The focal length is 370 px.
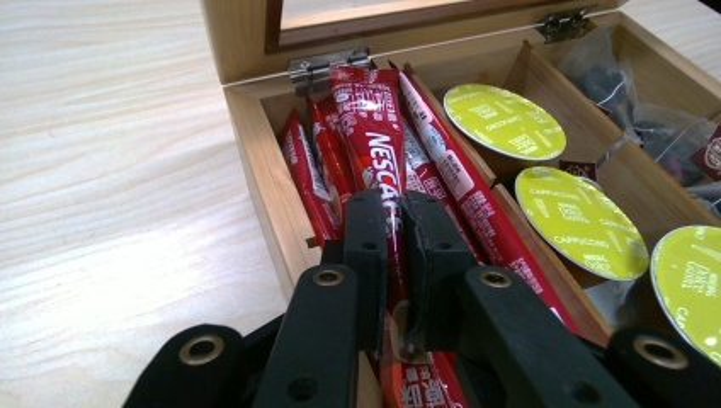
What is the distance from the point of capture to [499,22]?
0.177 metres

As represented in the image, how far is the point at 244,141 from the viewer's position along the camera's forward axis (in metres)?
0.133

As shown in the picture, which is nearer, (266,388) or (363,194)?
(266,388)

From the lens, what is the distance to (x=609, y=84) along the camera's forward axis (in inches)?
6.95

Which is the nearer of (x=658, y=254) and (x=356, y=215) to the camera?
(x=356, y=215)

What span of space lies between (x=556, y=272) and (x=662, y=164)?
10.4cm

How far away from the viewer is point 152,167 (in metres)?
0.214

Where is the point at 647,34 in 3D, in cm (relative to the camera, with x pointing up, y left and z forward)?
(9.3, -15.9, 20.1)

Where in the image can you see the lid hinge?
(329, 60)

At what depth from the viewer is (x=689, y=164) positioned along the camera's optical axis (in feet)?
0.551

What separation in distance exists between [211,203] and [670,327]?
0.202m

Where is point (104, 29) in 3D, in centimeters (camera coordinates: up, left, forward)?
(13.4, 19.5, 28.1)

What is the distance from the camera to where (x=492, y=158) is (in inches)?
5.45

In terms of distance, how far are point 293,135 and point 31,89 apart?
0.214 metres

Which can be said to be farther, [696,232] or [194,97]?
[194,97]

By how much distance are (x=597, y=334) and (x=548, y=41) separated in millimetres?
158

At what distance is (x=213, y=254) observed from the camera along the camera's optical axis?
0.614 ft

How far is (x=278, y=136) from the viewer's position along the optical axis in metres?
0.156
